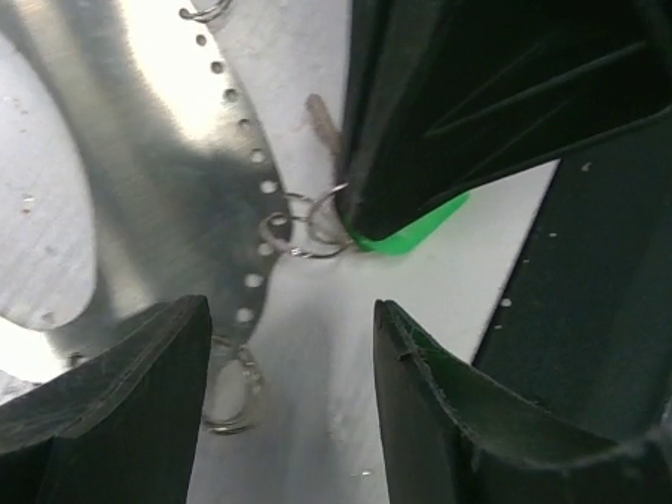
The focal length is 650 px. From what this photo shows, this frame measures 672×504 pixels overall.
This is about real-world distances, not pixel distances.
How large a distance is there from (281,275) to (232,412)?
39mm

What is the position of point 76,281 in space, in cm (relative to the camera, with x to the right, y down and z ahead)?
(-6.8, 0.8, 16.6)

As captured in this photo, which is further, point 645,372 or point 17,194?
point 645,372

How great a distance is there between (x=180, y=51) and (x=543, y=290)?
131mm

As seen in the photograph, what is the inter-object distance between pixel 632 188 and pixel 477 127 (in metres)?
0.105

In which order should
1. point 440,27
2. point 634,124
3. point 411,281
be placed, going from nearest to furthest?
point 440,27 < point 634,124 < point 411,281

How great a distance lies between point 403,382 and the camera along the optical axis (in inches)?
3.91

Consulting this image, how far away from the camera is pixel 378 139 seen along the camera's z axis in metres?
0.138

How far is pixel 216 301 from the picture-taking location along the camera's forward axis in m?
0.173

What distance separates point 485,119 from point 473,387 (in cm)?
6.7

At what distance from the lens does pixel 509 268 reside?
20.1cm

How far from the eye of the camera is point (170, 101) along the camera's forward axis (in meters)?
0.182

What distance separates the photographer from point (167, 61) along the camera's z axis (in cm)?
18.4

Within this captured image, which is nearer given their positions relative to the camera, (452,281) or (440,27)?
(440,27)

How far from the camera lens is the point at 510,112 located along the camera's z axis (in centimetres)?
13.9

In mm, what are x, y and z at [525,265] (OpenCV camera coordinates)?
(59, 4, 202)

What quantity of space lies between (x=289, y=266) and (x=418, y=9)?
90 millimetres

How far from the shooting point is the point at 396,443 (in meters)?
0.108

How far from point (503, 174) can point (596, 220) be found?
0.255 ft

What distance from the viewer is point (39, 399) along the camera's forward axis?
8.5 centimetres

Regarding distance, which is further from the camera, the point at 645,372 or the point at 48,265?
the point at 645,372

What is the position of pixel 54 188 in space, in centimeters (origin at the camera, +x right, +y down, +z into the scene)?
(-7.5, -1.7, 16.9)

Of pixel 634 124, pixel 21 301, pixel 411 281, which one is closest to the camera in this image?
pixel 634 124
